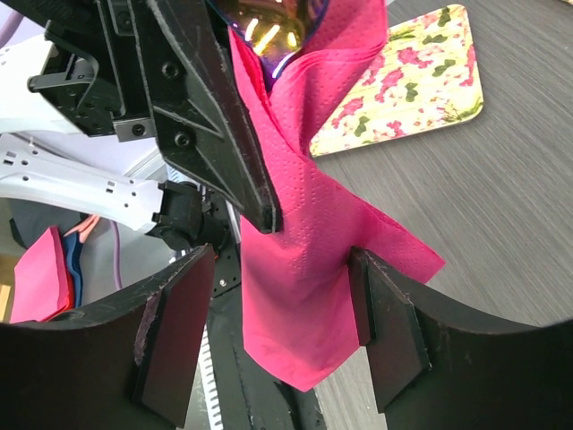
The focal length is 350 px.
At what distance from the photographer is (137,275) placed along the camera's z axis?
687mm

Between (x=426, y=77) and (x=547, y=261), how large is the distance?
11.74 inches

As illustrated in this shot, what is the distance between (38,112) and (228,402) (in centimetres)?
41.8

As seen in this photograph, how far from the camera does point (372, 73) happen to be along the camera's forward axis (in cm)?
56.5

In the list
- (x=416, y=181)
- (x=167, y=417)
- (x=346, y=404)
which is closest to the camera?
(x=167, y=417)

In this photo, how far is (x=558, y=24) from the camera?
448 mm

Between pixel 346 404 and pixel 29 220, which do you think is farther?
pixel 29 220

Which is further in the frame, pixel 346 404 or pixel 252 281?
pixel 346 404

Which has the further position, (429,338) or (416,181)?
(416,181)

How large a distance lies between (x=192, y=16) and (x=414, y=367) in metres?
0.126

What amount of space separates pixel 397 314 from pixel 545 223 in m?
0.380

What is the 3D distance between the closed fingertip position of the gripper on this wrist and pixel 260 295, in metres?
0.019

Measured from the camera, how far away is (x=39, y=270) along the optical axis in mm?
773

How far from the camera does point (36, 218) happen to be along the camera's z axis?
0.831 m

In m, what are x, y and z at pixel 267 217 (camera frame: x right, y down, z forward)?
(-0.007, 0.001, 0.112)

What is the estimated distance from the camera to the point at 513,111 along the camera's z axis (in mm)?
436

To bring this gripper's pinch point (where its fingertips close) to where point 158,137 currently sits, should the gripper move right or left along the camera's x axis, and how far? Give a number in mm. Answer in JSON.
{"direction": "left", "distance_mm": 55}

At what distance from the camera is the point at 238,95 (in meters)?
0.115

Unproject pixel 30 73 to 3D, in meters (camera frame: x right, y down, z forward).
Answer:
(-0.187, -0.103, 0.253)

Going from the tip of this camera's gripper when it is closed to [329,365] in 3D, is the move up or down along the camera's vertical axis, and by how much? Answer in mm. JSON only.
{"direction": "down", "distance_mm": 56}

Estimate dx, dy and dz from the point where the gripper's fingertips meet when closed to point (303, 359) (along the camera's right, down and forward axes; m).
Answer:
(0.010, 0.051, 0.017)

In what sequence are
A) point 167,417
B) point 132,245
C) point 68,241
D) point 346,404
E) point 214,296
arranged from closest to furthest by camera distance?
point 167,417 → point 346,404 → point 214,296 → point 132,245 → point 68,241

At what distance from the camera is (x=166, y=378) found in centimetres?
9.5

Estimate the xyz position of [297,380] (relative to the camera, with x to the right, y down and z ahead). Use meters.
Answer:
(0.005, 0.085, 0.179)

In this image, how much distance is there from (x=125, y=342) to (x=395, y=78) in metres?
0.559

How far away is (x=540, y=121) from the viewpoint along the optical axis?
416mm

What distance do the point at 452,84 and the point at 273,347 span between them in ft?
1.527
